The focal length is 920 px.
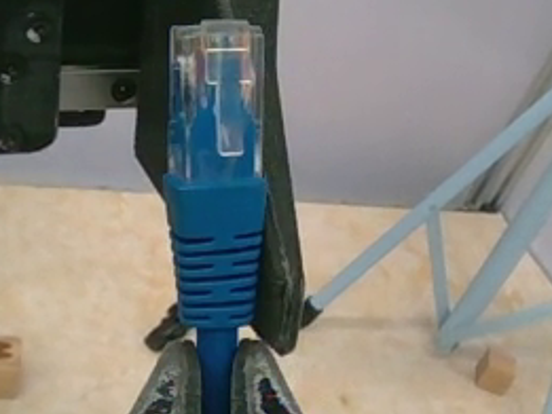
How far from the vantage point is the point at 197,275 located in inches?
4.98

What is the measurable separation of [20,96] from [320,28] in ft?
2.225

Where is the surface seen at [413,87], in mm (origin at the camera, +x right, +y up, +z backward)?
(136, 119, -921)

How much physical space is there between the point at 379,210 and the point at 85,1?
0.769 meters

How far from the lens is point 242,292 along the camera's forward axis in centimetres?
12.9

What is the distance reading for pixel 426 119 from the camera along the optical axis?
95.7 cm

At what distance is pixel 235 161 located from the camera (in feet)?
0.399

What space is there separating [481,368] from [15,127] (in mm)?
660

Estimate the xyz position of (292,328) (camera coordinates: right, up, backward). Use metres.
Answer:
(0.002, -0.018, -0.134)

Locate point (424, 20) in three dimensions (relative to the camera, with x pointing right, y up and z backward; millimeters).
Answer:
(138, 175, -869)

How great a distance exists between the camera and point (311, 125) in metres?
0.909

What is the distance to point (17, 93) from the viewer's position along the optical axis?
0.178m

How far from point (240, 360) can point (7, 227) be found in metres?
0.628

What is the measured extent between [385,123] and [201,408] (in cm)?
84.6

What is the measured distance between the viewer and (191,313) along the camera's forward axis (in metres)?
0.129

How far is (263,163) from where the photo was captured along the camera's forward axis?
0.131 m

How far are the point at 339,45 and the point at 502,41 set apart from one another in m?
0.181

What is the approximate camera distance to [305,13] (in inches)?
32.19
